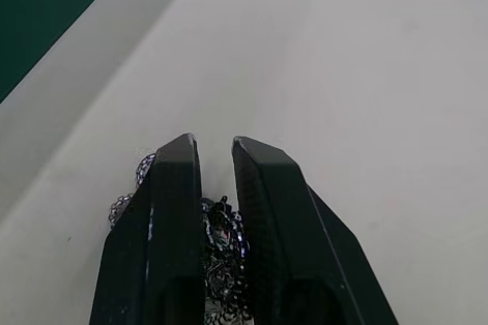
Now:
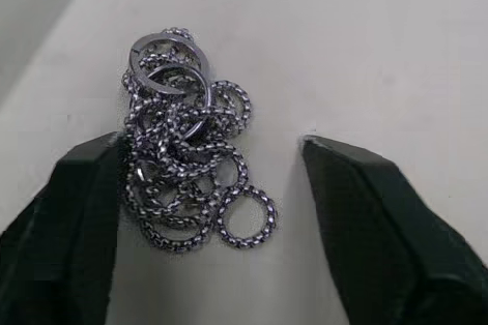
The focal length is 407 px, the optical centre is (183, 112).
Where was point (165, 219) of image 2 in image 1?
moved
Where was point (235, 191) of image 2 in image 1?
moved
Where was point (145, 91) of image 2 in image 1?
moved
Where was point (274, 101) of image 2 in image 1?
hidden
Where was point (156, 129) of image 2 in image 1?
hidden
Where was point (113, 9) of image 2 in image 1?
[109, 127]
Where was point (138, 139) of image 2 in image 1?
hidden
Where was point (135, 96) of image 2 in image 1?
hidden
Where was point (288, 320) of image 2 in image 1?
out of view
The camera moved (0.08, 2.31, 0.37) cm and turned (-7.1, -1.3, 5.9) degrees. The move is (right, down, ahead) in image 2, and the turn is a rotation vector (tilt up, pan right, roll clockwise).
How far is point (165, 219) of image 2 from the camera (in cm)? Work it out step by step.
Same point in image 1: it moved, so can't triangulate
Depth ≈ 9.6 cm
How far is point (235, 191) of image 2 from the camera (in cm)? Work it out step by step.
Same point in image 1: it moved, so can't triangulate
Depth ≈ 9.8 cm
